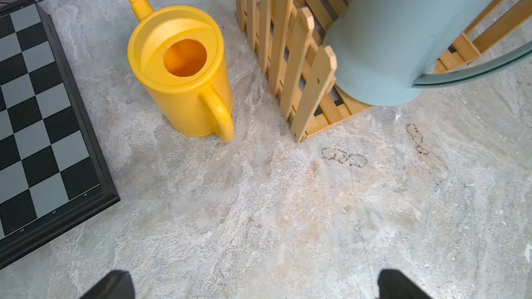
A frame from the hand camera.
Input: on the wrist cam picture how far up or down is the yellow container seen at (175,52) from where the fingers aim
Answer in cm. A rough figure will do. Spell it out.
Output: Four centimetres up.
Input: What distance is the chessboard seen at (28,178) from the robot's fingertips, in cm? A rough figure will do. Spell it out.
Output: Thirty-three centimetres.
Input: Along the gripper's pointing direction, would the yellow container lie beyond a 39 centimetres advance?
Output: No.
